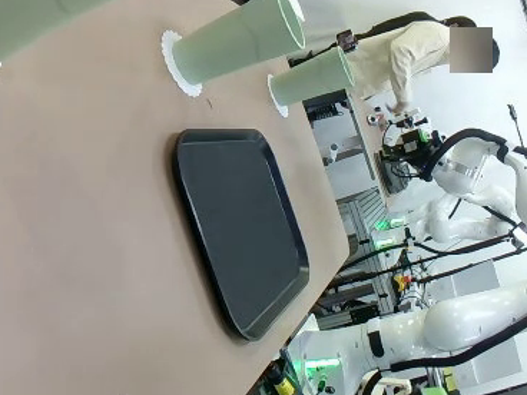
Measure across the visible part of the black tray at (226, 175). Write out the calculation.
Physical size ≈ 27.4 cm
Edge pixels: (211, 130), (276, 316)
Size in the image = √((276 − 211)² + (316 − 130)²) = 197 px
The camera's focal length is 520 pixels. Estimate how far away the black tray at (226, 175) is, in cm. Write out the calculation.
Distance = focal length × physical size / size in the image = 520 × 27.4 / 197 = 72.3 cm
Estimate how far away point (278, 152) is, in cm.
100.2
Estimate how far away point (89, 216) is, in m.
0.41
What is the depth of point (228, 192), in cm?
72.6
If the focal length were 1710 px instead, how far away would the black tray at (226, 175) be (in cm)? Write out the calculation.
Distance = focal length × physical size / size in the image = 1710 × 27.4 / 197 = 237.8 cm
